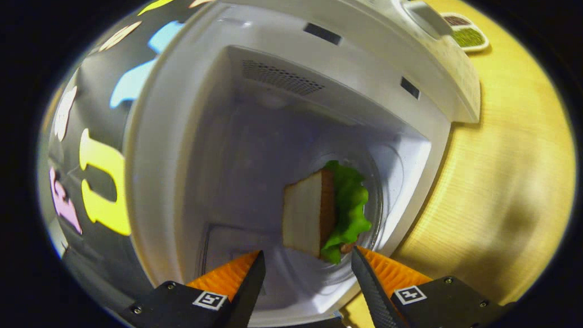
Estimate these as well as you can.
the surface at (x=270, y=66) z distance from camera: 9 centimetres.
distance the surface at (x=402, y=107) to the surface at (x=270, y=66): 9 centimetres.
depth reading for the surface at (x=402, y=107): 10 centimetres.
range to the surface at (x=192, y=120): 8 centimetres.
